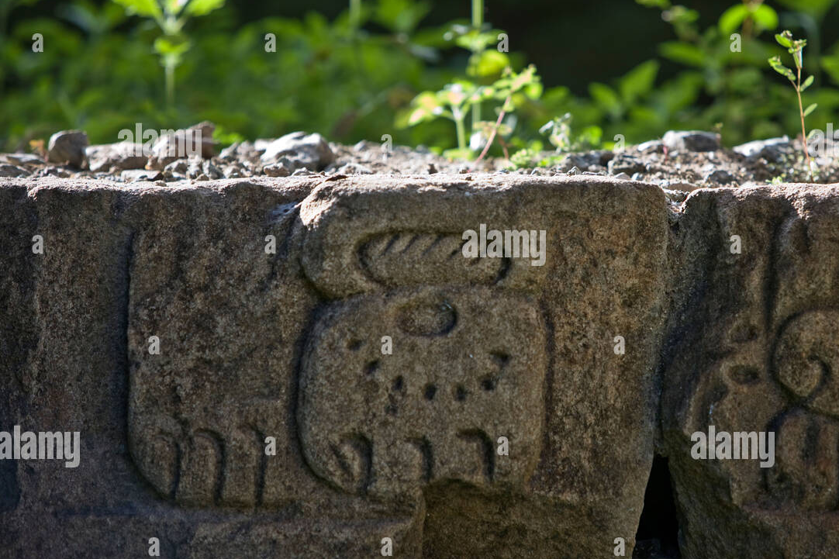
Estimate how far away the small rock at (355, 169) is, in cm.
262.1
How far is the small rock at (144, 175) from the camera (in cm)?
252.3
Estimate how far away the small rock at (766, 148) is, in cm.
293.0
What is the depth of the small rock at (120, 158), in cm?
289.8
